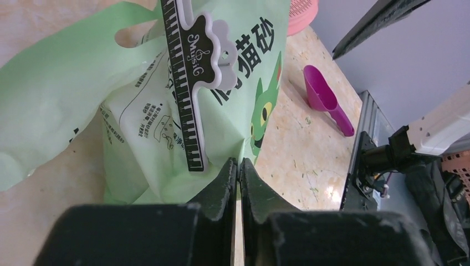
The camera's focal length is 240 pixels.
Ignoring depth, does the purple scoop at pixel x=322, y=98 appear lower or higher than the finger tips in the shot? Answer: higher
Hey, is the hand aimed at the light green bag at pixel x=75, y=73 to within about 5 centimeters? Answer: nope
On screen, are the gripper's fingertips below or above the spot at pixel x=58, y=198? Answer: above
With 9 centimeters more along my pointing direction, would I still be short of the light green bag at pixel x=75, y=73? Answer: nope
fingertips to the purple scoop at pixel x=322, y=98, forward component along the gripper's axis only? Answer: 0.317 meters
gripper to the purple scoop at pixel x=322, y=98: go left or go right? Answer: right
